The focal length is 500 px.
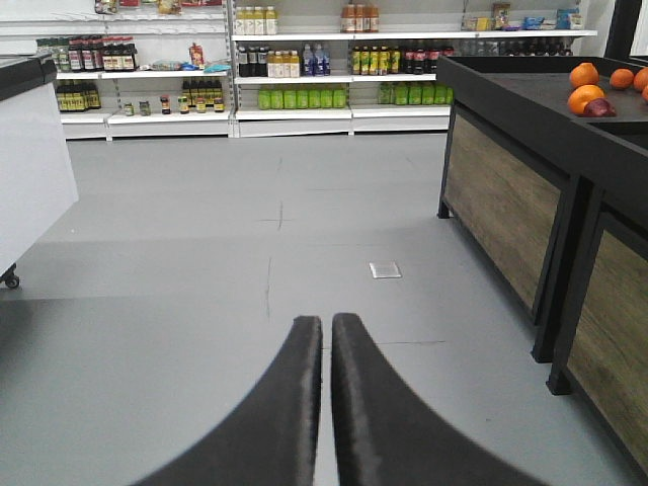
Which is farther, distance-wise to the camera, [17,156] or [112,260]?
[112,260]

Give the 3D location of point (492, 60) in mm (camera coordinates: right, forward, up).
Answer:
(762, 2256, 748)

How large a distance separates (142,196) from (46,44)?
1963 mm

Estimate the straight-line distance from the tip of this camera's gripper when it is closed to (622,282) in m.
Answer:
1.164

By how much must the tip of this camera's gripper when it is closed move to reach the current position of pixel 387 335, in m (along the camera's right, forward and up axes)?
(0.217, 1.552, -0.331)

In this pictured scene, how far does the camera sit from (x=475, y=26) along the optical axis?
399.1cm

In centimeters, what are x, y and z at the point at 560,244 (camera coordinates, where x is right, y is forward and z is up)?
(63.9, 135.4, -4.6)

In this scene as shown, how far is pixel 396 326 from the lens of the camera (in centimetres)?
171.7

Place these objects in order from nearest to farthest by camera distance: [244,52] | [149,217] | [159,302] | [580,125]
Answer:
[580,125] → [159,302] → [149,217] → [244,52]

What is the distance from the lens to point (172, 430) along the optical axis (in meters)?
1.332

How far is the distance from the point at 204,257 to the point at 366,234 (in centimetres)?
75.2

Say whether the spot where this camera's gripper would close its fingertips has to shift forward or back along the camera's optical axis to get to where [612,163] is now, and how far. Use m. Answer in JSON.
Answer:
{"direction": "forward", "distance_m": 0.927}

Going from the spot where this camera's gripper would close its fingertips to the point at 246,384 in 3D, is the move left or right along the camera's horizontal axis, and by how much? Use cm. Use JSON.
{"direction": "left", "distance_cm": 22.1}

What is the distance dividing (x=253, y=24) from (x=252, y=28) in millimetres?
29

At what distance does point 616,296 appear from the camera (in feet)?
3.648

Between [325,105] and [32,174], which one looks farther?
[325,105]

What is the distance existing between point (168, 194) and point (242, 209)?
1.644ft

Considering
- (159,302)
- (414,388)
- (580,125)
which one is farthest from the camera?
(159,302)

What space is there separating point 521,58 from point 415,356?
4.895 feet

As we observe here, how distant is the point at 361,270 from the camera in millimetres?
2071

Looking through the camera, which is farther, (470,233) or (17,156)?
(470,233)

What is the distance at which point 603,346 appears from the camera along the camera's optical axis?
3.816 ft

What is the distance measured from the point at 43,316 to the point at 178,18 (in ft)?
9.566

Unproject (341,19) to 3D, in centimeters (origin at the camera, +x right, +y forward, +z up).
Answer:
(15.6, 395.5, 163.1)

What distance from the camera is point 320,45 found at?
12.974 feet

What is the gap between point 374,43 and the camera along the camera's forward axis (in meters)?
4.024

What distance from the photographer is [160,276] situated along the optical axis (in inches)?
80.40
